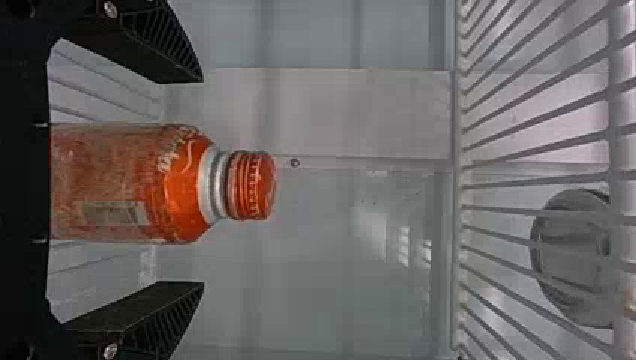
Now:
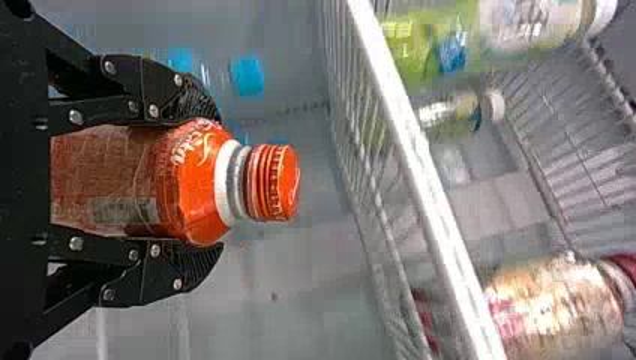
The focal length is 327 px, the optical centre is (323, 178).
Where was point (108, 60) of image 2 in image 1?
moved
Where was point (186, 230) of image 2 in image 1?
moved
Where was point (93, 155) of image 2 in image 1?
moved
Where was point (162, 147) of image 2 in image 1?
moved
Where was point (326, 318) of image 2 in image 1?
[362, 210]
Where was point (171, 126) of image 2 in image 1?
moved
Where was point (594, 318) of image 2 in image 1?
out of view
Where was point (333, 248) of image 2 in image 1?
[404, 113]
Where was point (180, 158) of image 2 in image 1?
moved
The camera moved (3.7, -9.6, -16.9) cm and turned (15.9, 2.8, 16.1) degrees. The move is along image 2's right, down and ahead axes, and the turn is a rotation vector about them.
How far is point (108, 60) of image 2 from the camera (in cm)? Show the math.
Match in image 1: it moved, so can't triangulate
Depth ≈ 11.8 cm
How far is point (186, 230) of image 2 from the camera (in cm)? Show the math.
Match in image 1: it moved, so can't triangulate
Depth ≈ 13.8 cm
